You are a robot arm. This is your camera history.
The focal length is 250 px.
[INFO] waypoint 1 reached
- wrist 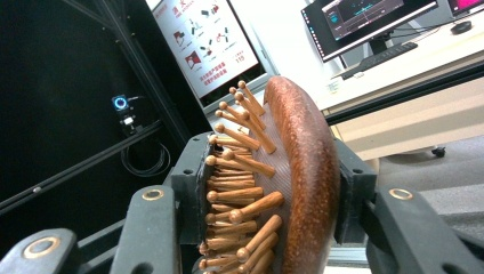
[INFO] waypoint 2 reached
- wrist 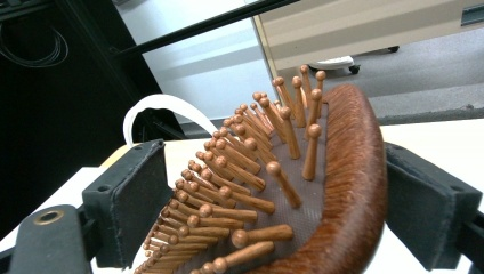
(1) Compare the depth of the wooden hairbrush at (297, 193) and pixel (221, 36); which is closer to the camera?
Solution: the wooden hairbrush at (297, 193)
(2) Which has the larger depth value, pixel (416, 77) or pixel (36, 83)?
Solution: pixel (416, 77)
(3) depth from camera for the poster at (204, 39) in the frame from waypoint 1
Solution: 141.3 cm
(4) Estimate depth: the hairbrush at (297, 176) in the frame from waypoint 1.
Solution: 7.1 cm
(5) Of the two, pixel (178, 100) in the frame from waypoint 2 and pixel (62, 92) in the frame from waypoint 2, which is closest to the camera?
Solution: pixel (178, 100) in the frame from waypoint 2
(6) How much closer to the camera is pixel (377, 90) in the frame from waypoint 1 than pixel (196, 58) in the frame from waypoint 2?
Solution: 40.4 cm
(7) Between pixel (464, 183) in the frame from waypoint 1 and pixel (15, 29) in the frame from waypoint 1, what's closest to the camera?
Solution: pixel (15, 29) in the frame from waypoint 1
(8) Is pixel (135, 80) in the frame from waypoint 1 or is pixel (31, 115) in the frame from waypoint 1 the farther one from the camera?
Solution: pixel (135, 80) in the frame from waypoint 1
